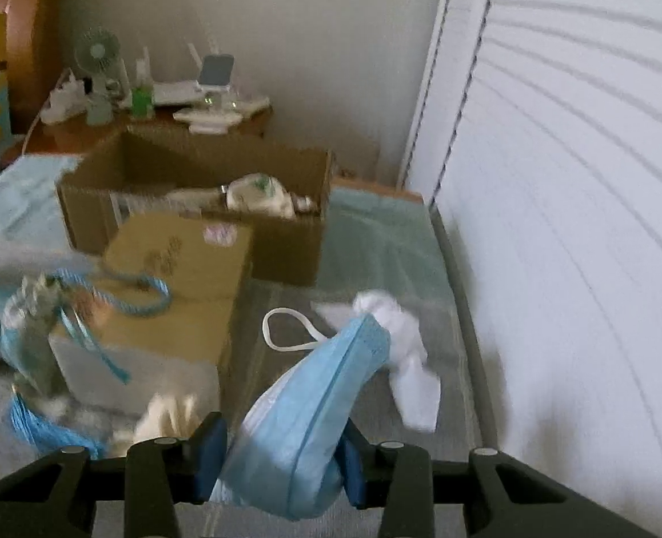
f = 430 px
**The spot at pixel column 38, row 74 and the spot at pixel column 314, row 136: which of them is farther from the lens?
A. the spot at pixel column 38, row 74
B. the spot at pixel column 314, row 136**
B

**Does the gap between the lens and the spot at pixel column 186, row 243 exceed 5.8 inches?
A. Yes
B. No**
A

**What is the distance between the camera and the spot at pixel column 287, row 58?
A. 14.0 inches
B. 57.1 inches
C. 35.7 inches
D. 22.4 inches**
C

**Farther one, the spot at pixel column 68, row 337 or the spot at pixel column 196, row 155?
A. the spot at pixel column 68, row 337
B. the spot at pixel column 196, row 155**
B

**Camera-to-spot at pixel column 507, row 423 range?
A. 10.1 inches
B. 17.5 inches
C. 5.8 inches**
A

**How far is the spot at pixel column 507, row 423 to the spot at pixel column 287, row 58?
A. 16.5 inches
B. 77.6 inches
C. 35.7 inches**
C

